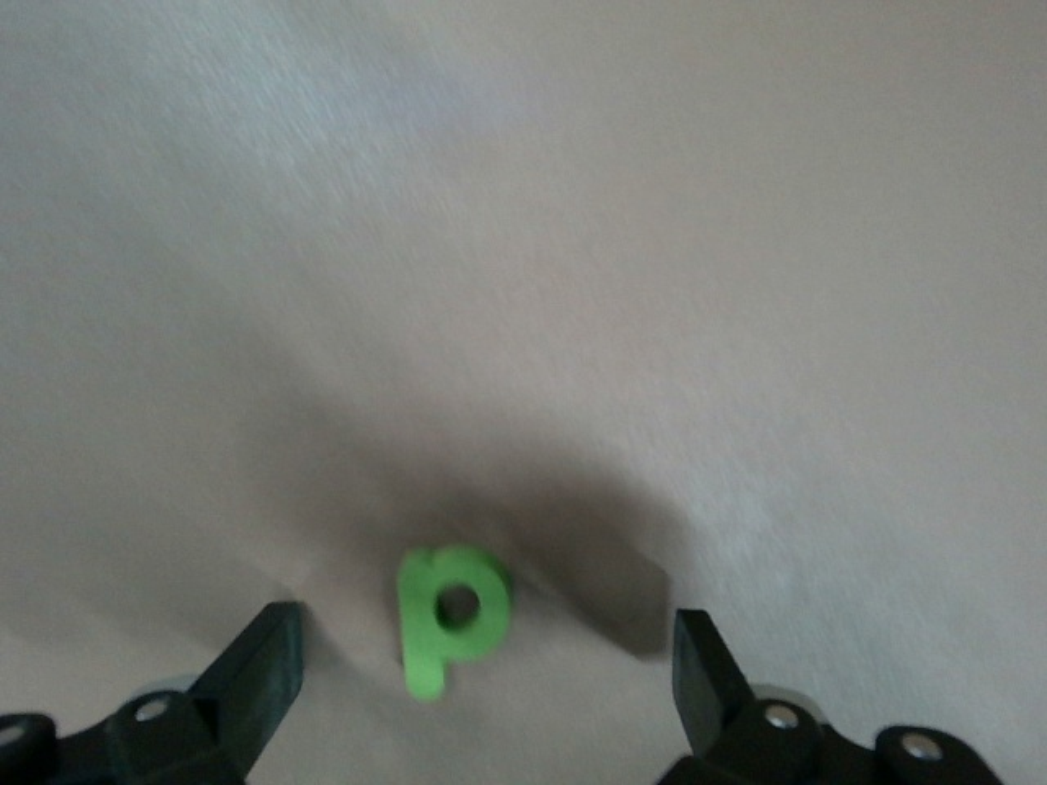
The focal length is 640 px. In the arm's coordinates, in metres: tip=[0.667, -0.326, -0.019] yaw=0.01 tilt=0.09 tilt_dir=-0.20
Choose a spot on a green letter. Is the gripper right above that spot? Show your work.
Green letter: at (455, 614)
Where the gripper would land: (488, 639)
Offset right in the image ≈ -0.008 m
Offset up in the image ≈ 0.013 m
Image right, in the arm's axes = (cos(yaw), sin(yaw)) = (cos(0.01), sin(0.01)) = (1.000, 0.010)
Image up, in the arm's axes = (-sin(yaw), cos(yaw)) = (-0.010, 1.000)
Move = offset right × image right + offset up × image up = -0.008 × (1.000, 0.010) + 0.013 × (-0.010, 1.000) = (-0.008, 0.013) m
Goal = tip + move = (0.667, -0.326) + (-0.008, 0.013) = (0.659, -0.313) m
Length of the move = √((-0.008)² + 0.013²) = 0.015 m
Lined up (within 0.02 m)? 0.015 < 0.02, so yes
